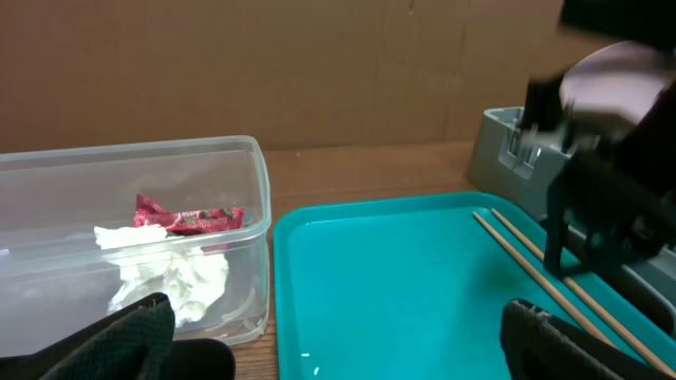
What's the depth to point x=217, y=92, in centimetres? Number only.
55.2
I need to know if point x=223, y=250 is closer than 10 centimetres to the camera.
no
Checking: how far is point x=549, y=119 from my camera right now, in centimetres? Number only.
25.1
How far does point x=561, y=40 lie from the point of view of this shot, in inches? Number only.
23.5
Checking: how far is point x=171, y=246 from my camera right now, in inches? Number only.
8.5
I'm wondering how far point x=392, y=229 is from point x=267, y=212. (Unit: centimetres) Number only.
19.8
